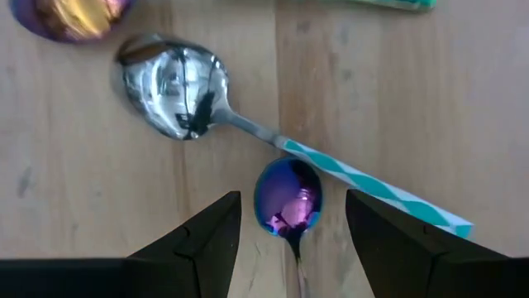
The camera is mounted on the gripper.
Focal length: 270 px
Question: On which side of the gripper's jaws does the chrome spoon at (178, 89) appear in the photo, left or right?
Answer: left

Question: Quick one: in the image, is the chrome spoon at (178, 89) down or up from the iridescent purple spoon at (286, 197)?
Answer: up

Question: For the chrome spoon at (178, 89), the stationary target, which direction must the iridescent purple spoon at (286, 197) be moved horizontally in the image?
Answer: left

